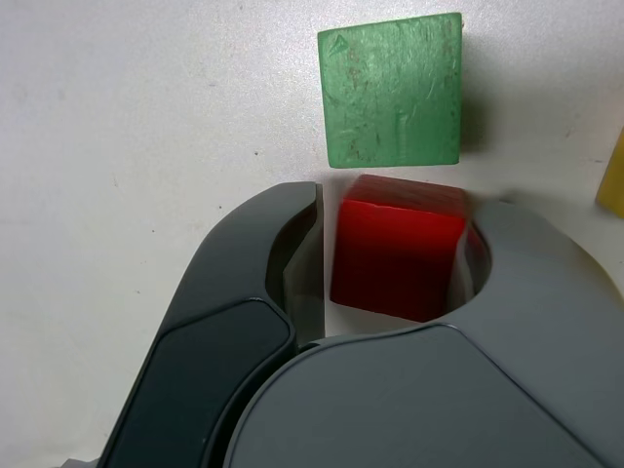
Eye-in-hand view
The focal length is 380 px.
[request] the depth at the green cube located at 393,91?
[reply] Maybe 10.6 centimetres.
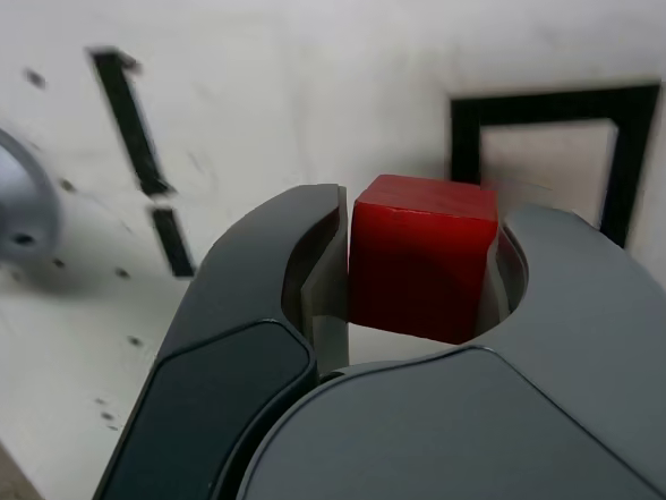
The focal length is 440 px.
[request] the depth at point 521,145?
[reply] Maybe 22.0 centimetres.
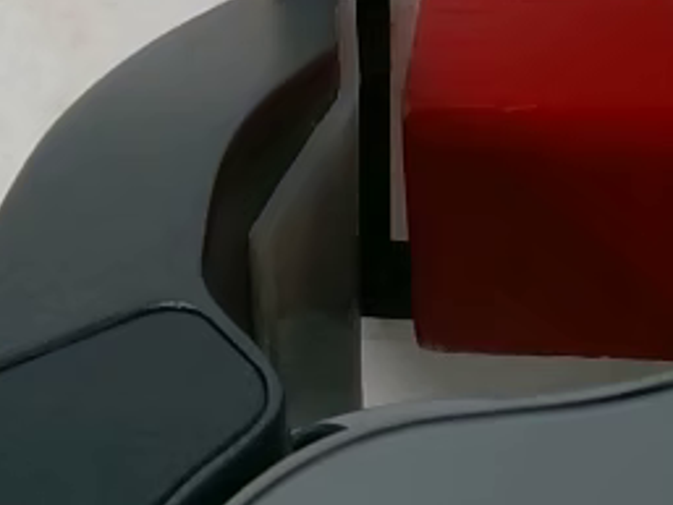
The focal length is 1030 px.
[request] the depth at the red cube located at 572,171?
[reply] Maybe 11.8 centimetres.
